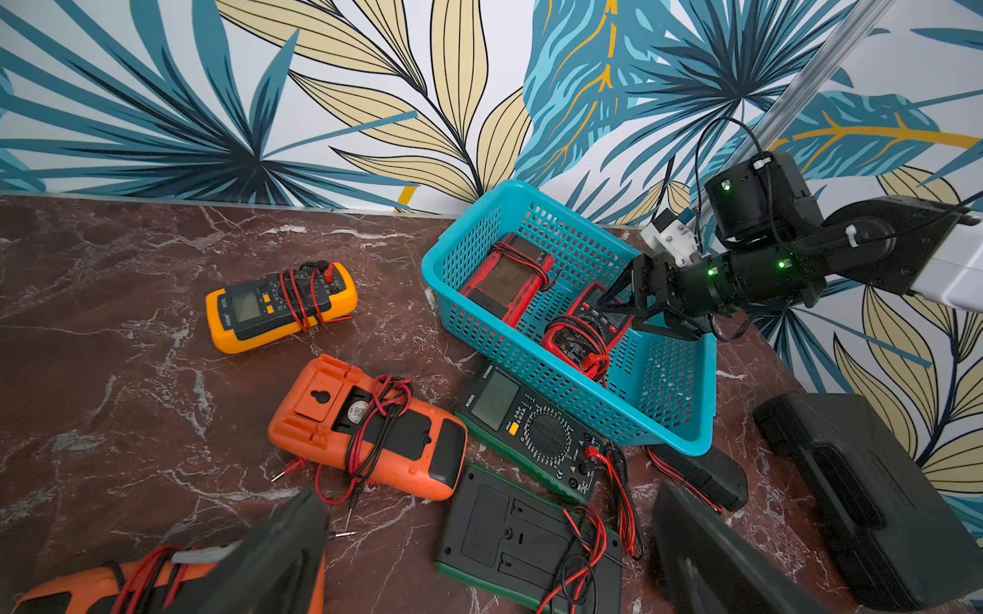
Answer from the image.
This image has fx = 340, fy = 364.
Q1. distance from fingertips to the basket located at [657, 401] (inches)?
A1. Distance is 16.3 inches.

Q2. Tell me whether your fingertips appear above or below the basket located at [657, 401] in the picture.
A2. In the picture, the fingertips are below the basket located at [657, 401].

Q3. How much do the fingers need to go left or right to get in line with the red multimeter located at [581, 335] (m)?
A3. Roughly 0.118 meters right for the red multimeter located at [581, 335].

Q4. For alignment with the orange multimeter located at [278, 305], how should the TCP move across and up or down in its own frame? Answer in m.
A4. The in-plane displacement from the gripper axis to the orange multimeter located at [278, 305] amounts to 0.226 meters left and 0.078 meters down.

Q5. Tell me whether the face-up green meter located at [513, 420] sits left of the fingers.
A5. no

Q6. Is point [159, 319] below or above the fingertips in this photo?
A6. Point [159, 319] appears above the fingertips in the photo.

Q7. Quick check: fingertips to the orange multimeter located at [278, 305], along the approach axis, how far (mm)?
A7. 265 millimeters ahead.

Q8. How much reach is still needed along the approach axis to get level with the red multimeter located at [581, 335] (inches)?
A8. About 12.6 inches along the axis.

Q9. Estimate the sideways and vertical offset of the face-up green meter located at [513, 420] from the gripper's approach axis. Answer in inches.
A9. Aligning the claw with the face-up green meter located at [513, 420] in the tool frame takes 1.0 inches right and 7.7 inches down.

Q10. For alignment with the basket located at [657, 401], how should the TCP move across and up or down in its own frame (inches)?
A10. In the end effector's frame, pointing the fingers straight at the basket located at [657, 401] calls for a shift of 8.4 inches right and 8.5 inches down.

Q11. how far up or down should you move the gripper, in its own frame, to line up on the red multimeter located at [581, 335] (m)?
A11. The up/down offset of the red multimeter located at [581, 335] from the tool axis, in gripper coordinates, is 0.148 meters down.

